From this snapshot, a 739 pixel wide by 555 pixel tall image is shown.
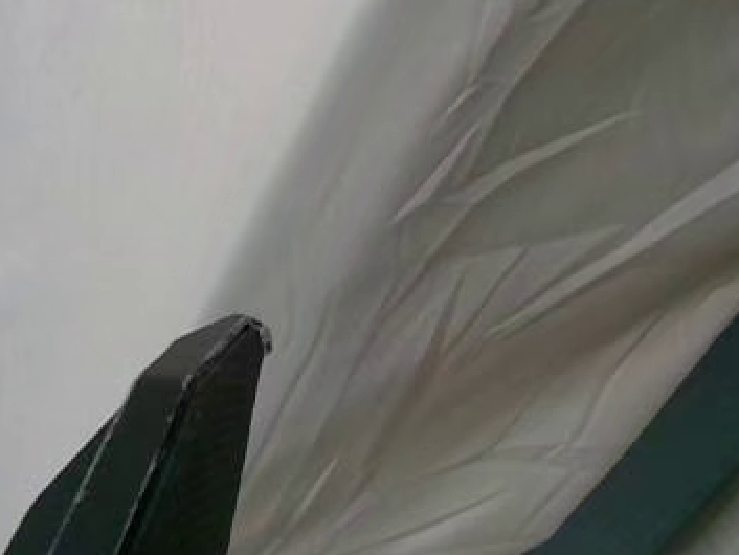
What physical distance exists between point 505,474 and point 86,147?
264mm

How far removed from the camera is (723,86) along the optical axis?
272mm

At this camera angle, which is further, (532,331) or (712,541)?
(712,541)

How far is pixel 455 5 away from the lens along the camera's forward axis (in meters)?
0.24

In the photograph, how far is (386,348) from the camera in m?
0.31

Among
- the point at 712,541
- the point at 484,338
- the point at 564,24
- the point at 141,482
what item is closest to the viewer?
the point at 141,482

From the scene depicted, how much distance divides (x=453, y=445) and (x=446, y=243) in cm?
10.7

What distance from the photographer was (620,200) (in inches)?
11.52

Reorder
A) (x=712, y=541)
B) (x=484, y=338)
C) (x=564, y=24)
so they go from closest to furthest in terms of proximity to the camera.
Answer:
(x=564, y=24), (x=484, y=338), (x=712, y=541)

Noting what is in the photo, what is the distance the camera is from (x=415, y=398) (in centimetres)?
33.5

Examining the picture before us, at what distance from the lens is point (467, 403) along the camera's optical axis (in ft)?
1.13

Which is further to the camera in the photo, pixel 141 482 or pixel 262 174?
pixel 262 174

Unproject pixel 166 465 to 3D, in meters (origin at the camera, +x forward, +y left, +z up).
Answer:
(0.081, 0.018, -0.017)

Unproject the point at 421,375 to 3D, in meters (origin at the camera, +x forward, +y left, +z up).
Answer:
(0.327, -0.020, -0.037)

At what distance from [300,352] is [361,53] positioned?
11.0cm

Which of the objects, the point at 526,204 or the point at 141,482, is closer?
the point at 141,482

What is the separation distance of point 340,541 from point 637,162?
0.21 meters

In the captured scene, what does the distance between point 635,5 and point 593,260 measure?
98mm

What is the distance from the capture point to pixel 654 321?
1.107ft

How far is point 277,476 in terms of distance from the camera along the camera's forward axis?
0.34m

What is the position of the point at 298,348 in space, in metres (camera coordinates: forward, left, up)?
(0.305, 0.024, -0.024)

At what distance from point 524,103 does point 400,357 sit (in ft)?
0.35

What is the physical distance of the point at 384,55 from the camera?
251 millimetres
